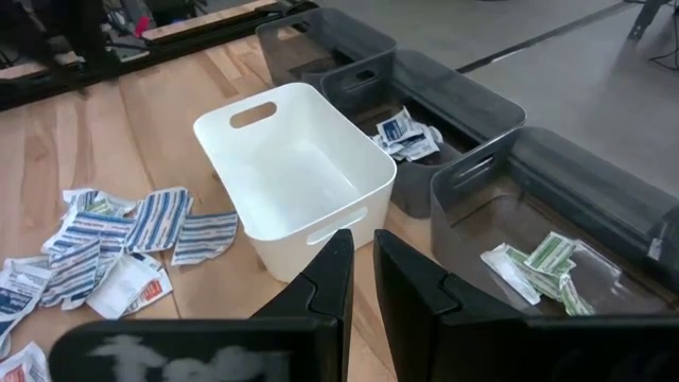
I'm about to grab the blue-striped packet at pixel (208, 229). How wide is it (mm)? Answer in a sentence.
The estimated width of the blue-striped packet at pixel (208, 229) is 59mm.
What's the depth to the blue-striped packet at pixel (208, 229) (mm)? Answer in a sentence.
The depth of the blue-striped packet at pixel (208, 229) is 359mm.
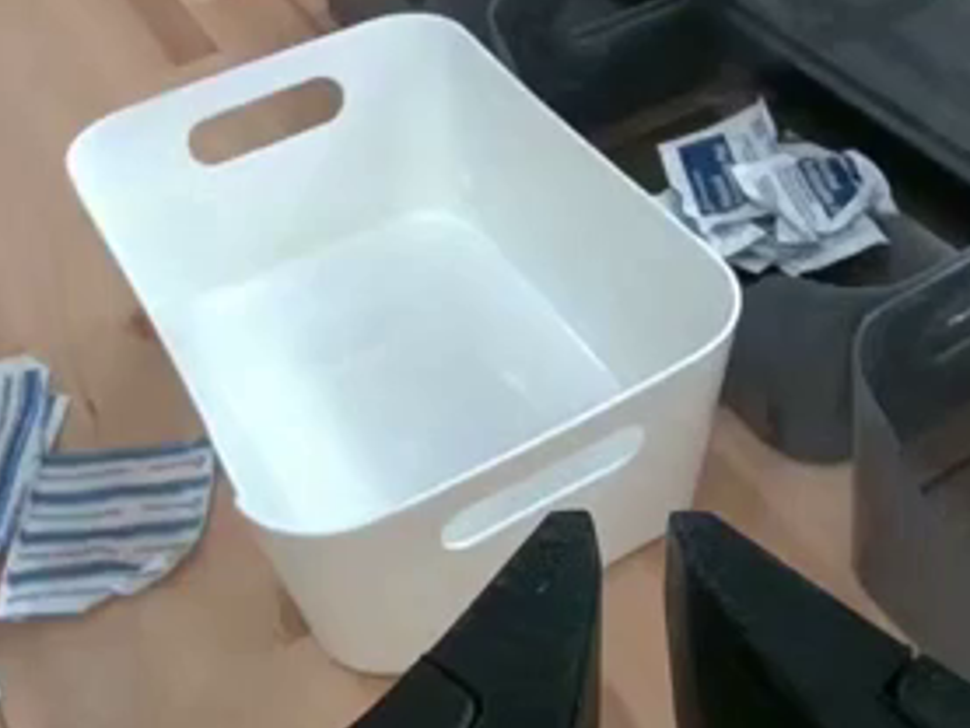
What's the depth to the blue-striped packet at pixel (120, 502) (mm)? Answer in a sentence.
The depth of the blue-striped packet at pixel (120, 502) is 357mm.
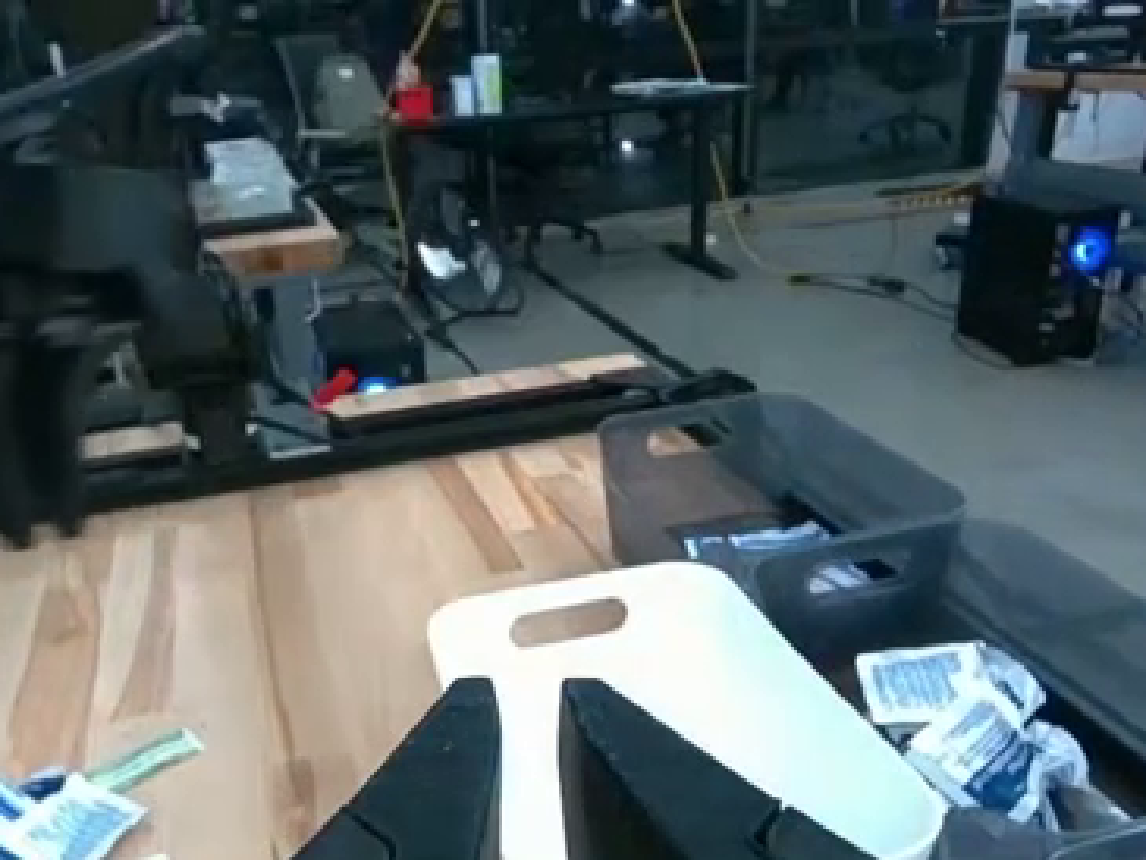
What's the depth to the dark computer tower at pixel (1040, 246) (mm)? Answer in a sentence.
The depth of the dark computer tower at pixel (1040, 246) is 2934mm.
